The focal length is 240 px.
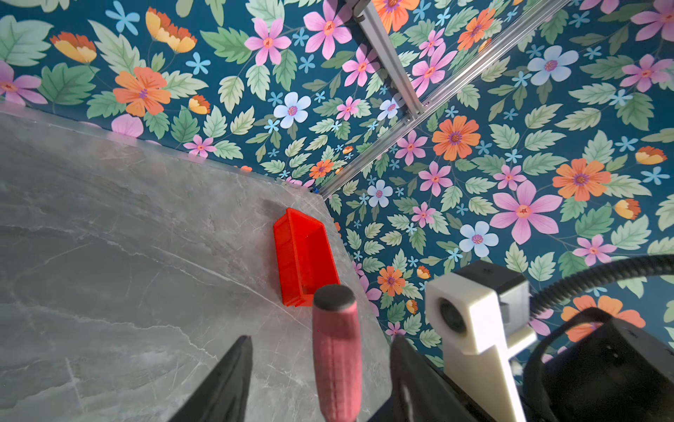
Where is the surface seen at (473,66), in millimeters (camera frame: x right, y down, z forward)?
(410, -376, 643)

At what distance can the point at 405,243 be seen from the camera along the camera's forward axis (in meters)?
0.737

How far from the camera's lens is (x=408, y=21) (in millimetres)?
471

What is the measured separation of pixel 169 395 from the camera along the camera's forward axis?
269mm

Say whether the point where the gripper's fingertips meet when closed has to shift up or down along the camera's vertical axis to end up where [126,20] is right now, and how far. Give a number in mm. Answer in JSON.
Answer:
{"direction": "up", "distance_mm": 281}

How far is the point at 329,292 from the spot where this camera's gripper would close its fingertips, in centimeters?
2.1

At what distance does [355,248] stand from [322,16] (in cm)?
61.9

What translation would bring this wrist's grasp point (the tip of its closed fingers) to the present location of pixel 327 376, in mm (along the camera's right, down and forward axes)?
(2, 15, 7)

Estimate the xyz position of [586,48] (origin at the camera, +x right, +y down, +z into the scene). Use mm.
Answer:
(604, -355, 542)

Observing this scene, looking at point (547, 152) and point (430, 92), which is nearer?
point (547, 152)

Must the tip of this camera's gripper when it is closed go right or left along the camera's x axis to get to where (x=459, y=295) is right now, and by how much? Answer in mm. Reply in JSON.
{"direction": "right", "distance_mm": 73}

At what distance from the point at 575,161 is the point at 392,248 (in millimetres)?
473

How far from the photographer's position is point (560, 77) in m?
0.563

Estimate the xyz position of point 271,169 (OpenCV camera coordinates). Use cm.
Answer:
(-14.7, -11.5, 66.5)

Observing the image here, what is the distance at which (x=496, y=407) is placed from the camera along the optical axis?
135 mm

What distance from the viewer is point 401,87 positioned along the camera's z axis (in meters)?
0.582

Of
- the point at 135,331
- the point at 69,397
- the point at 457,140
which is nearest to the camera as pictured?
the point at 69,397

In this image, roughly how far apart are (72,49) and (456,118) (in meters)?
0.805

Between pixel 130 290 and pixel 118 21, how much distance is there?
316mm

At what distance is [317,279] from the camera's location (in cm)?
56.4

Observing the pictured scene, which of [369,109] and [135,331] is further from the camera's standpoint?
[369,109]

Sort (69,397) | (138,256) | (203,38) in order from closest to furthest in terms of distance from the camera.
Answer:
1. (69,397)
2. (138,256)
3. (203,38)

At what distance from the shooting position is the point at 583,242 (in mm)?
525

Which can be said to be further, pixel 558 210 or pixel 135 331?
pixel 558 210

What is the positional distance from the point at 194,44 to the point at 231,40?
0.177 ft

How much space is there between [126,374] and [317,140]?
1.851 feet

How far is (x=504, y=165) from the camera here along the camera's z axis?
0.614 m
